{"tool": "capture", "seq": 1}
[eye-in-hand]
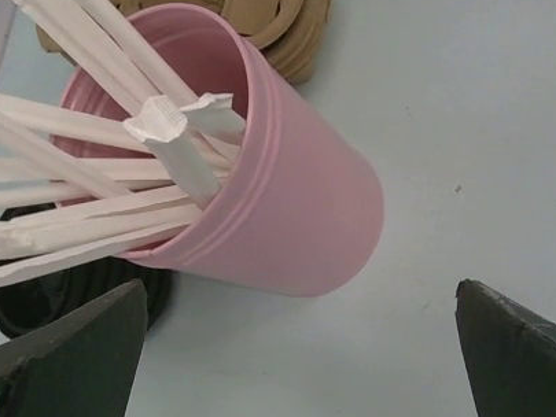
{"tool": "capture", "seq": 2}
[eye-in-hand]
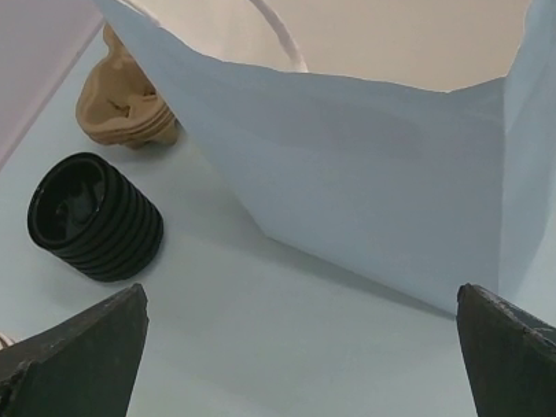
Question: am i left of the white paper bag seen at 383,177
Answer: yep

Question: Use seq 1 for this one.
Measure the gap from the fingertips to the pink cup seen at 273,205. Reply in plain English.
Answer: roughly 74 millimetres

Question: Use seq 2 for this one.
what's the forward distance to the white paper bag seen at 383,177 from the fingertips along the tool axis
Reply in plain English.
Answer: Around 95 millimetres forward.

